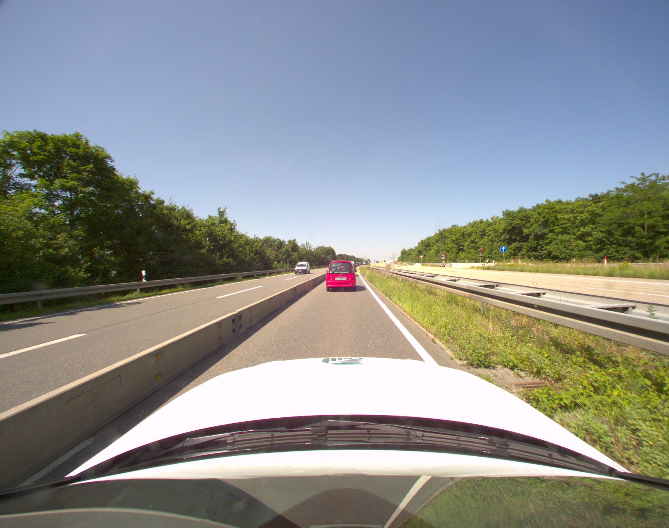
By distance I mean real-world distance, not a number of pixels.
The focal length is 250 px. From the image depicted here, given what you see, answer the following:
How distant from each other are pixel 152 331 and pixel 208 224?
68.5 feet

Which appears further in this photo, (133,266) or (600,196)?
(600,196)

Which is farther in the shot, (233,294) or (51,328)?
(233,294)

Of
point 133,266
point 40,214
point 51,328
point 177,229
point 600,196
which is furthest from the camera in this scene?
point 600,196

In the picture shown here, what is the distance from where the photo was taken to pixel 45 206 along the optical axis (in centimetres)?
1234

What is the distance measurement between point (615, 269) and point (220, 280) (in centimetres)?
2654

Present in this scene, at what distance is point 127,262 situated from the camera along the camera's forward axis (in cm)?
1588

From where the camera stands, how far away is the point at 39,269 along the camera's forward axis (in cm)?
971

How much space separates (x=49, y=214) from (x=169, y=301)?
10763 millimetres

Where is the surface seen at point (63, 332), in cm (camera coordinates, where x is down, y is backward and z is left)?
(160, -577, 637)

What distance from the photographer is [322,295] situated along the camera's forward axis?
1159 centimetres

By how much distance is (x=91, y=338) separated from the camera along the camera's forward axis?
530 centimetres

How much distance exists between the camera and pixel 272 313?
765 centimetres

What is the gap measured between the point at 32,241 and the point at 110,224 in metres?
4.34

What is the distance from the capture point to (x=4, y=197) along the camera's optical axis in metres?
11.3

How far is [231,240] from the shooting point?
83.3ft

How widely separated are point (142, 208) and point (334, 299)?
54.3 feet

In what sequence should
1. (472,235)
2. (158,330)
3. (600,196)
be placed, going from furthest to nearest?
(472,235), (600,196), (158,330)

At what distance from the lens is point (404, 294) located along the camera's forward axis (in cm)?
918

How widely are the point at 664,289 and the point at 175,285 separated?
946 inches

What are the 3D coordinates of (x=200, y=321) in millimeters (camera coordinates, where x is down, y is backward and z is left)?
(1563, -6719, 3734)

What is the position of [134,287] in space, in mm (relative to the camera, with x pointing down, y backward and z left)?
(1227, -12246, 10003)

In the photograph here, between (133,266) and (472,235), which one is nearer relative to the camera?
(133,266)
